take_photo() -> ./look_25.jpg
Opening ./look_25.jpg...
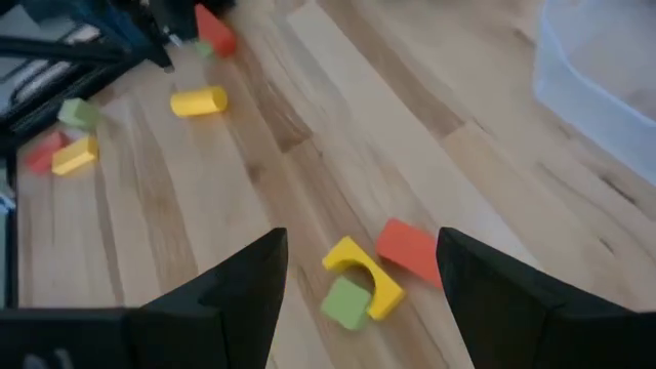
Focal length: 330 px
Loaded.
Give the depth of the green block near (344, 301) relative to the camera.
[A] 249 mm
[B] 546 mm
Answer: A
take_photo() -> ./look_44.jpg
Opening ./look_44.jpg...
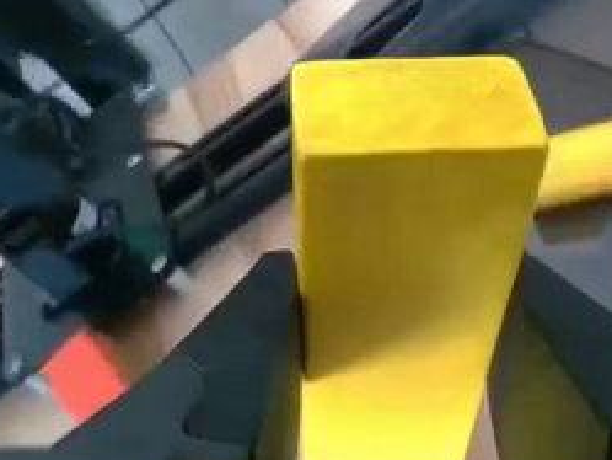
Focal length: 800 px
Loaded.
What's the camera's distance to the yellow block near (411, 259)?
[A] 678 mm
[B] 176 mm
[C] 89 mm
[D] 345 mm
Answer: C
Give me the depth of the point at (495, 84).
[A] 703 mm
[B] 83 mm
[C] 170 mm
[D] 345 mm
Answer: B
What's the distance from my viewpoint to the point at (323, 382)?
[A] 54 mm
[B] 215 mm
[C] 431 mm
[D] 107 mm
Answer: D
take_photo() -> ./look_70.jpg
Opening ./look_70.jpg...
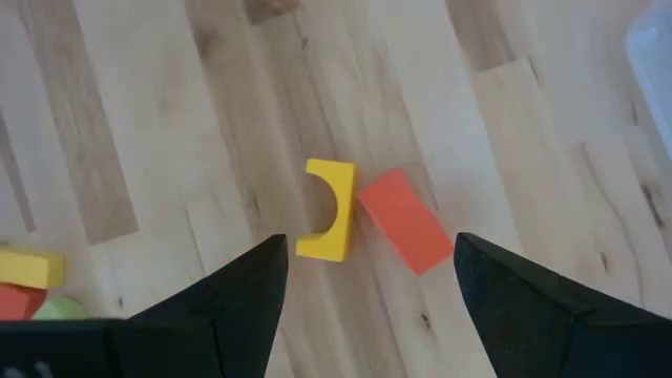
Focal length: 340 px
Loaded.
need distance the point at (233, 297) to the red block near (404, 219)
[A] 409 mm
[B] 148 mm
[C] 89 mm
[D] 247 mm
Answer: B
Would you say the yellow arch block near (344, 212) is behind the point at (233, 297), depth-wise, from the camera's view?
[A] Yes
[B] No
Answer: A
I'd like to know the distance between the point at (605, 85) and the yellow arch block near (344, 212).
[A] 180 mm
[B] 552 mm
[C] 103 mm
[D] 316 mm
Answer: A
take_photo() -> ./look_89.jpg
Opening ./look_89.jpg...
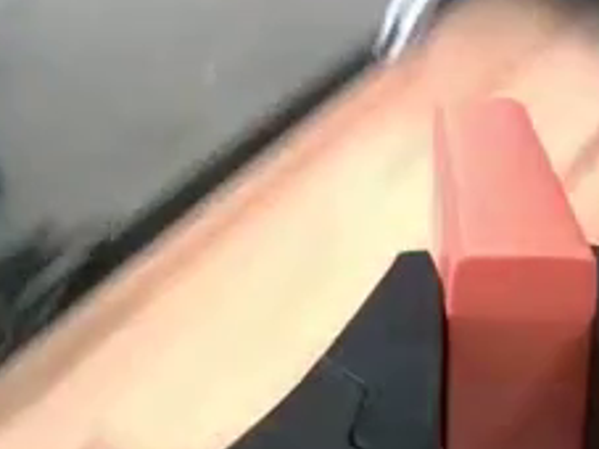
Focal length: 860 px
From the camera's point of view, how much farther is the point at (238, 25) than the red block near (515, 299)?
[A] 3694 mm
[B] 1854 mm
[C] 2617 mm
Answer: B
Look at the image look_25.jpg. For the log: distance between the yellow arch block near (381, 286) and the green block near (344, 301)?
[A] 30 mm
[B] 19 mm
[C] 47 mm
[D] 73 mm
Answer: A
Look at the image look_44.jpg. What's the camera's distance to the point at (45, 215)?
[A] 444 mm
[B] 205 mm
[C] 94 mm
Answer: A
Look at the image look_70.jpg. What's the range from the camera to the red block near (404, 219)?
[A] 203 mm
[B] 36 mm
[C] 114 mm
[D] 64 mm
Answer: A
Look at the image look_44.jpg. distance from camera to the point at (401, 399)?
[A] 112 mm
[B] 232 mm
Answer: A
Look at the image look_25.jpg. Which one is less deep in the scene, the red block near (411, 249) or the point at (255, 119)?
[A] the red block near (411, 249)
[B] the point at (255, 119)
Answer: A
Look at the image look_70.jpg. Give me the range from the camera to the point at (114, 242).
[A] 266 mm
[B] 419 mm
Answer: A
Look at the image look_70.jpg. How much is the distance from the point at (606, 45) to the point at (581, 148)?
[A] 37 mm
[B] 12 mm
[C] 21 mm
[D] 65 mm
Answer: D
